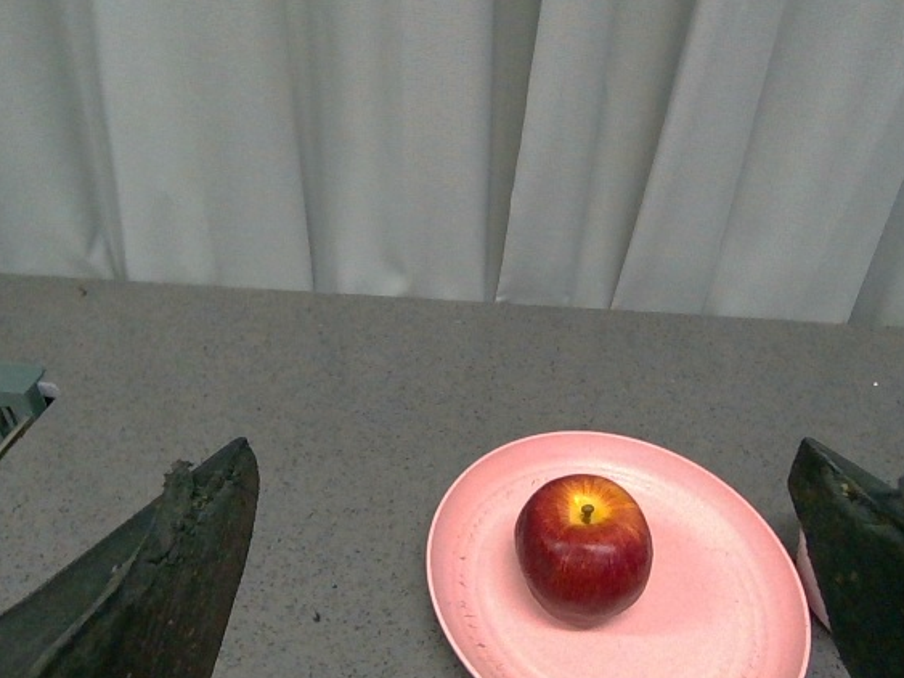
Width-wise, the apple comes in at 74 millimeters.
